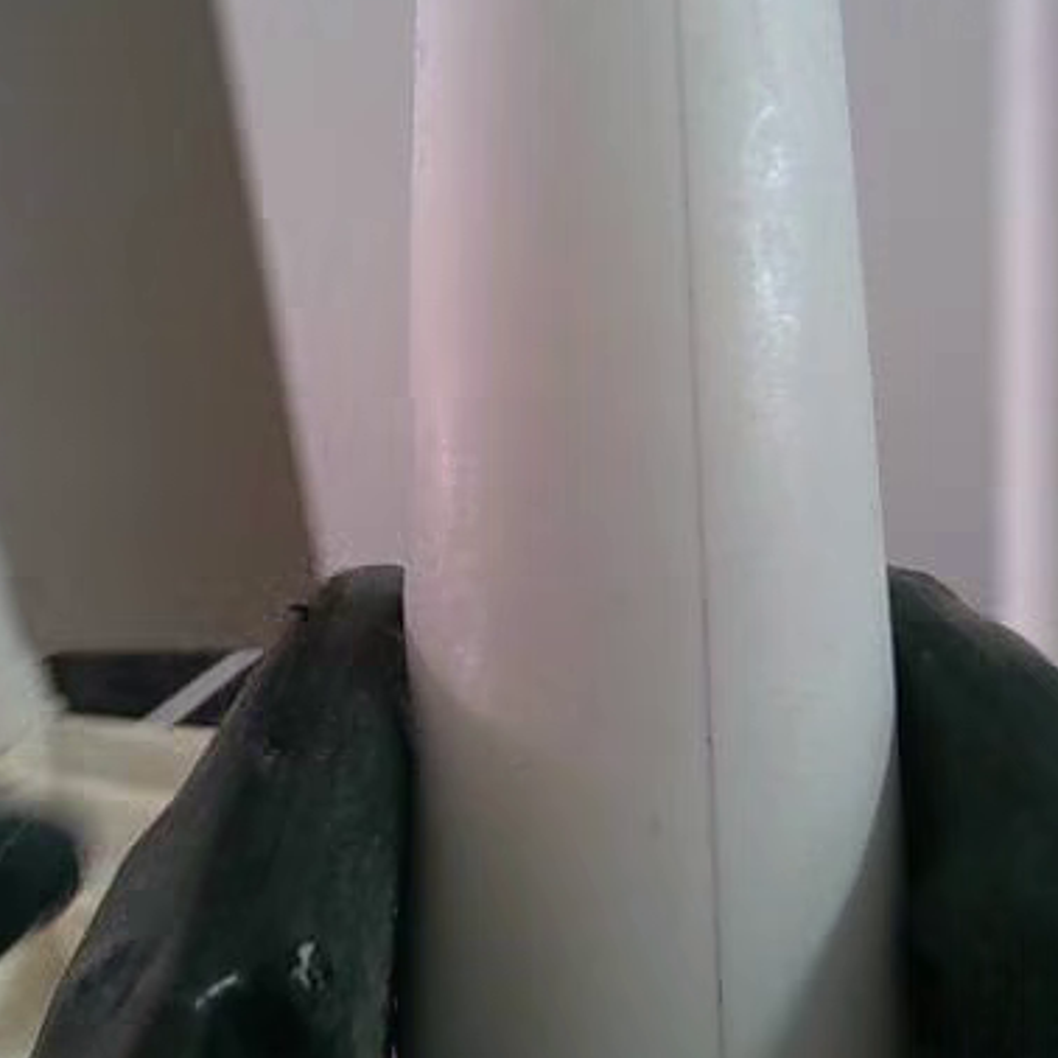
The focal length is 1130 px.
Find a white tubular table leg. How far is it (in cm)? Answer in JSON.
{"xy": [653, 1000], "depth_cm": 6.3}
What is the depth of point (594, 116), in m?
0.068
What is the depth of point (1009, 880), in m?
0.059
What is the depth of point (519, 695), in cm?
6.6
